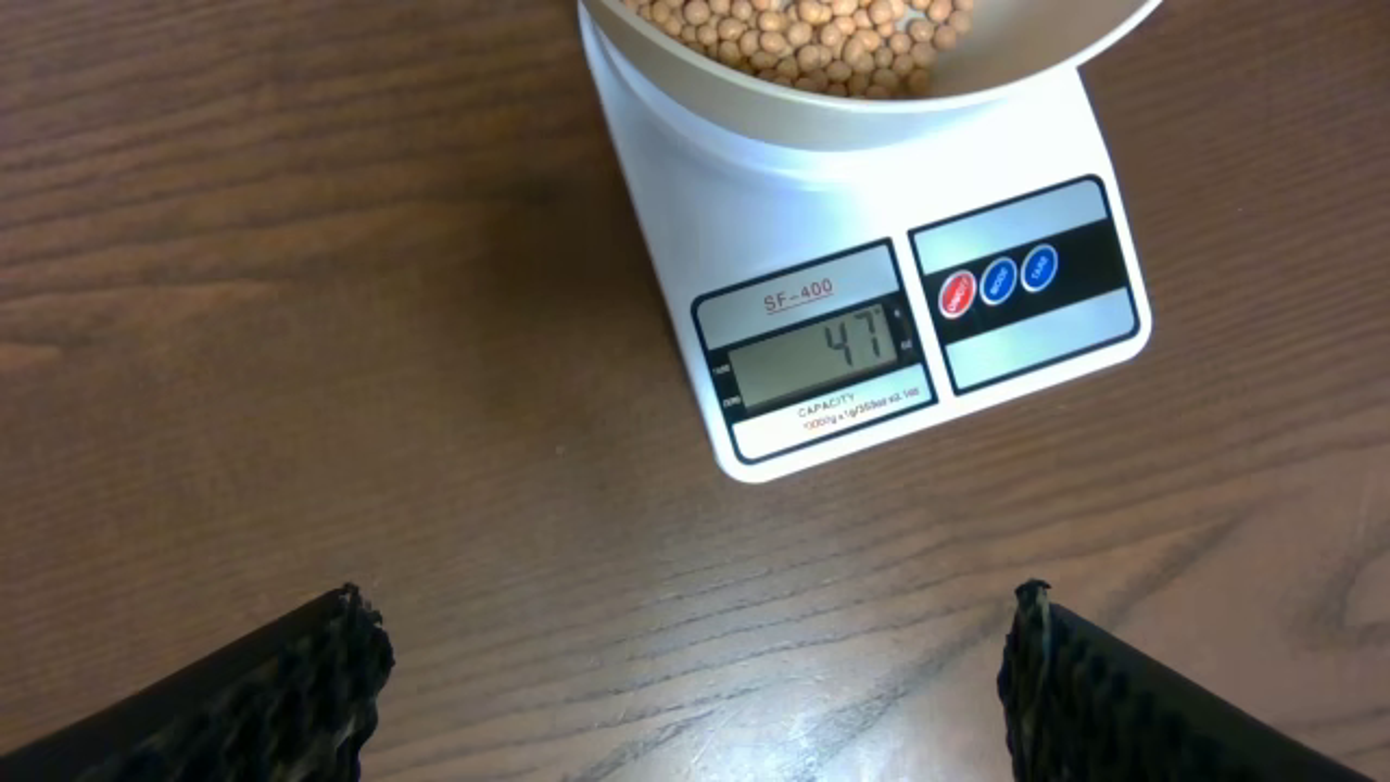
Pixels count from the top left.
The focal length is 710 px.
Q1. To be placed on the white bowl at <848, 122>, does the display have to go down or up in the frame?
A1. up

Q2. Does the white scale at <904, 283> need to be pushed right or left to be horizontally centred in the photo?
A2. left

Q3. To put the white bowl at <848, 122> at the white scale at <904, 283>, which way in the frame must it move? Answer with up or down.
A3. down

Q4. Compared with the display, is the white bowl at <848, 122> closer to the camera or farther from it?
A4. closer

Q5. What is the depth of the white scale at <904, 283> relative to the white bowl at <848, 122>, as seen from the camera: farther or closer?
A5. farther

